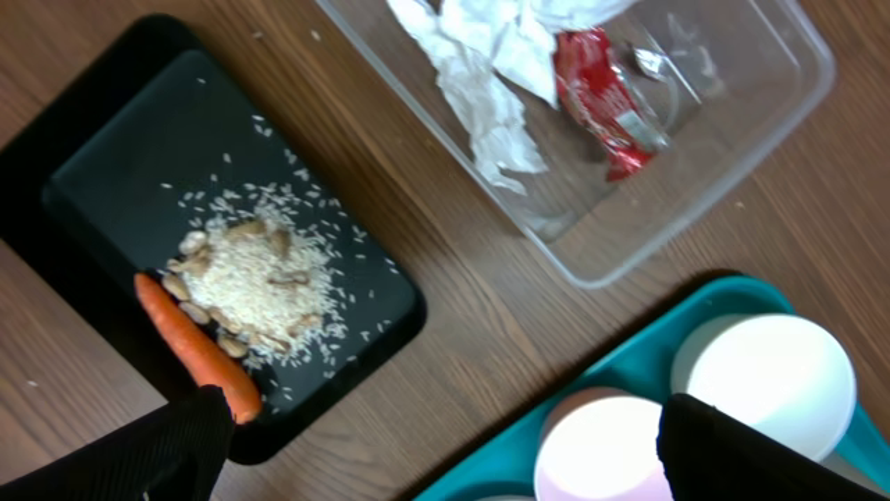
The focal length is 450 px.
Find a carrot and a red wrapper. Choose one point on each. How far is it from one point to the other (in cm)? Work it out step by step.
Carrot: at (214, 369), depth ≈ 32.3 cm
Red wrapper: at (601, 105), depth ≈ 31.3 cm
Gap in the image plane ≈ 33.1 cm
Depth gap = 32.3 − 31.3 = 1.0 cm
Distance = √(gap in the image plane² + depth gap²) = √(33.1² + 1.0²) = 33.1 cm
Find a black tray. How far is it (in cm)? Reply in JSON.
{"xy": [136, 131], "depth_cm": 32.0}
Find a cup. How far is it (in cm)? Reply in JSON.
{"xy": [761, 363], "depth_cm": 31.2}
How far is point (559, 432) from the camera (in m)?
0.31
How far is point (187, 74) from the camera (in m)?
0.32
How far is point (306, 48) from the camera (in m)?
0.32
